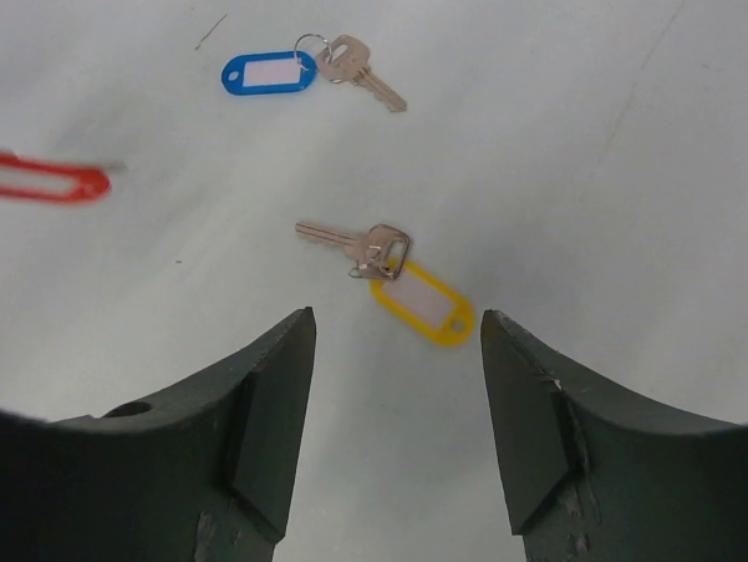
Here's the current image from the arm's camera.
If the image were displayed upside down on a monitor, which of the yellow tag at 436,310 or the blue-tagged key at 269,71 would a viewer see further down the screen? the blue-tagged key
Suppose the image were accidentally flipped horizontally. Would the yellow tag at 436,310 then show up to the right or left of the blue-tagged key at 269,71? left
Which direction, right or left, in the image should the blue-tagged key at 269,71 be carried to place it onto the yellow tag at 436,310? right
